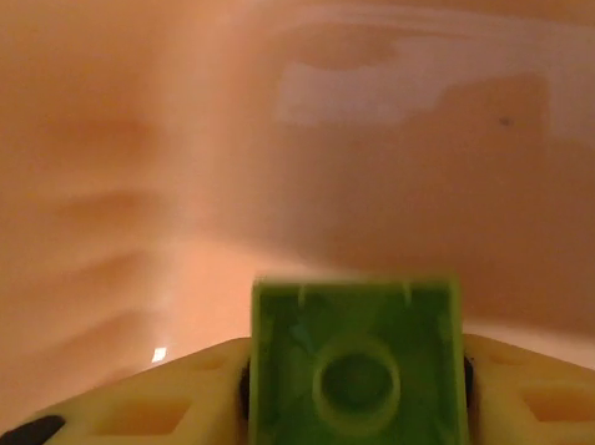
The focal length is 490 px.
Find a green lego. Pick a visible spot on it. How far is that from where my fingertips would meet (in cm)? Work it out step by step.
Where the fingertips would meet: at (356, 358), depth ≈ 9.3 cm
Green lego: at (359, 390), depth ≈ 7.4 cm
Ahead = object depth - fingertip depth = 7.4 - 9.3 = -1.9 cm
Right of the fingertips ≈ 0.0 cm
Down from the fingertips ≈ -0.2 cm
Total distance = √(ahead² + right² + down²) = √((-1.9)² + 0.0² + (-0.2)²) = 1.9 cm
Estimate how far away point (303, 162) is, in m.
0.11
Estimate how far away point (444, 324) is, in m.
0.07
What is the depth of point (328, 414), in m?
0.07
